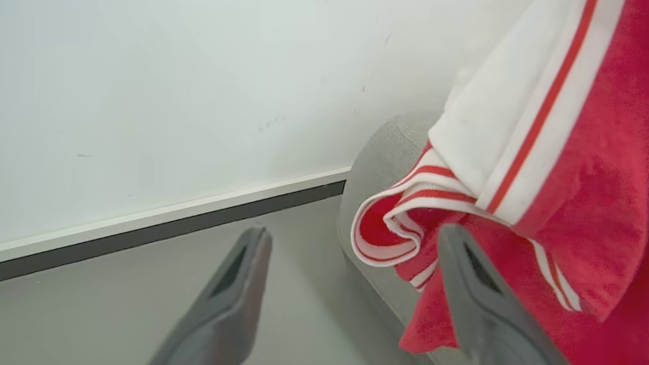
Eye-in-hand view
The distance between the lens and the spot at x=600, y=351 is 161 mm.
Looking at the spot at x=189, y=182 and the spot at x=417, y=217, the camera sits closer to the spot at x=417, y=217.
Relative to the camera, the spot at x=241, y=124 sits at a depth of 725 mm.
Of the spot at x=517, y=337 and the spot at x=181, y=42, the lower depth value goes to the spot at x=517, y=337.
